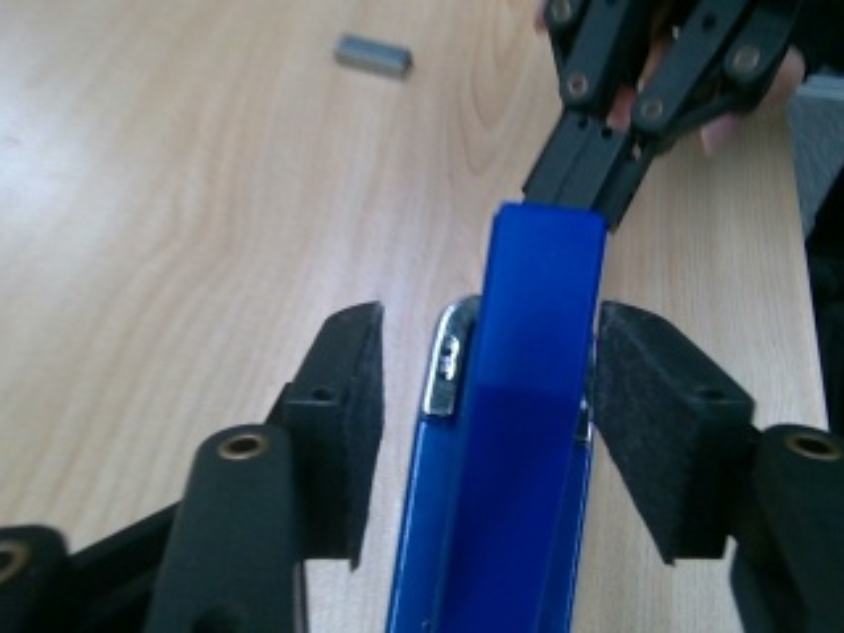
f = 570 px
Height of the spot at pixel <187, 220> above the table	0 cm.
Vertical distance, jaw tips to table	9 cm.
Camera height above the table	19 cm.
